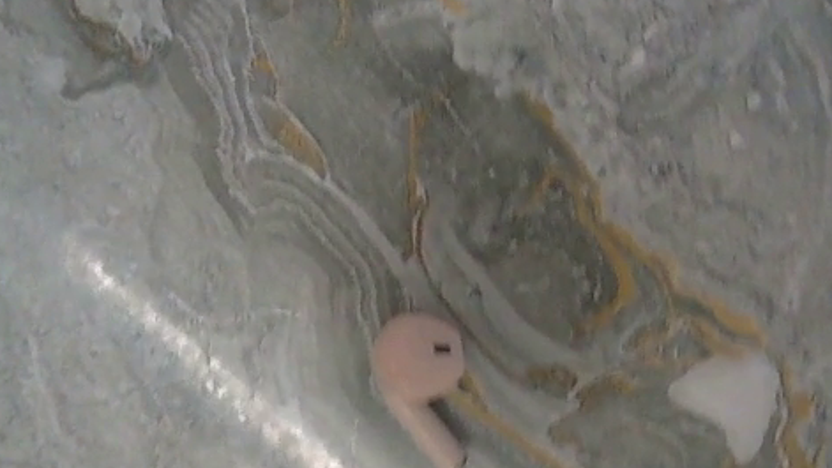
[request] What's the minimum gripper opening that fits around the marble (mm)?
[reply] 19 mm
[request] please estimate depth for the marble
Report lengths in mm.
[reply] 128 mm
